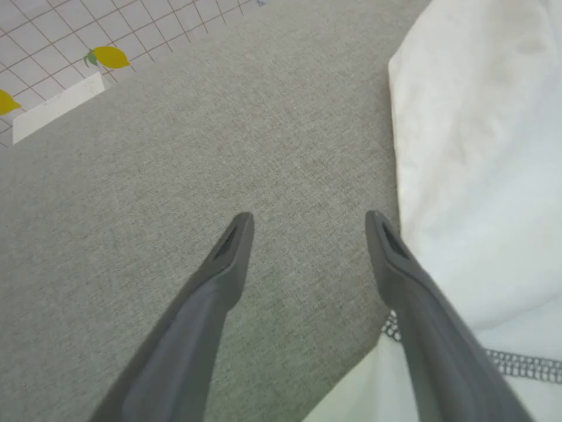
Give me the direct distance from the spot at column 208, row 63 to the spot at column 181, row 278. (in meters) 0.153 meters
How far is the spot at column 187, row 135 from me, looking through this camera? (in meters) 0.174 meters
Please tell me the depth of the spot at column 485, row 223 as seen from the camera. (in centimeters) 11.9 centimeters
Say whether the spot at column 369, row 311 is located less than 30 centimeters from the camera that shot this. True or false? True
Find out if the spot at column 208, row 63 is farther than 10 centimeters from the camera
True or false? True
